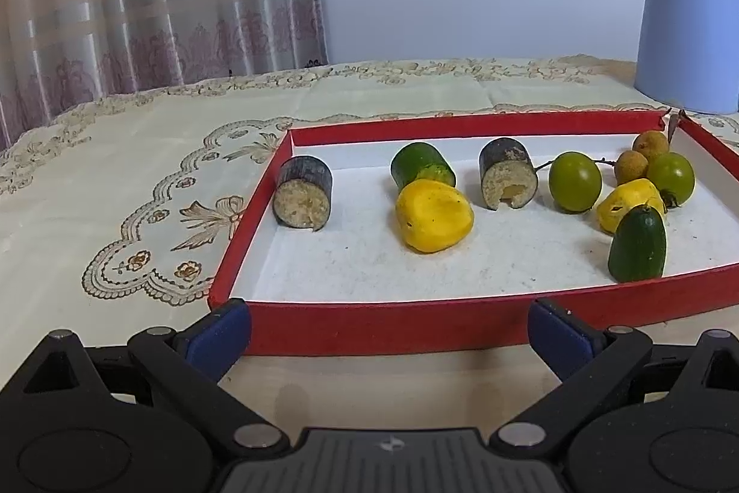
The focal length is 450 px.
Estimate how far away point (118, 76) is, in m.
0.838
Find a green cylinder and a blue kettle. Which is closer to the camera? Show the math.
Green cylinder: pixel (422, 165), depth ≈ 26.4 cm
Blue kettle: pixel (696, 17), depth ≈ 39.6 cm
Comparison: 26.4 < 39.6
Closer: green cylinder
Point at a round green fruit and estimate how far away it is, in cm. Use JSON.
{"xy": [574, 174], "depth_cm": 25.3}
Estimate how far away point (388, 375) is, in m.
0.171
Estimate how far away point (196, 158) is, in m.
0.388
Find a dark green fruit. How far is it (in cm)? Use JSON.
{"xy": [637, 243], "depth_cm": 19.3}
